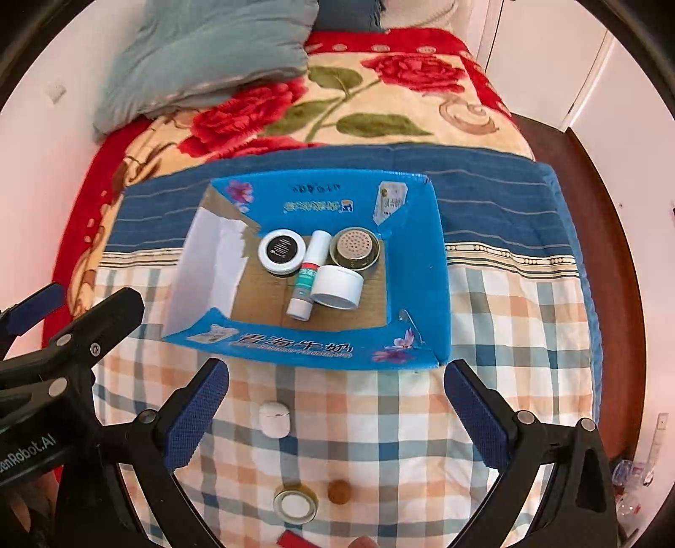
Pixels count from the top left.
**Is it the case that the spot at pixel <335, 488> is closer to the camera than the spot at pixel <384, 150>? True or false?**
true

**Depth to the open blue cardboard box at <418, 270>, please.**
about 31.6cm

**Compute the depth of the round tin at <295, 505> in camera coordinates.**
about 27.9cm

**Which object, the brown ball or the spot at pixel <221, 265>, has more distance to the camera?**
the spot at pixel <221, 265>

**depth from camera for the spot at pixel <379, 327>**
about 35.7cm

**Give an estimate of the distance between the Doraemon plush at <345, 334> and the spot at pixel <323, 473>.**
I can't spot any Doraemon plush.

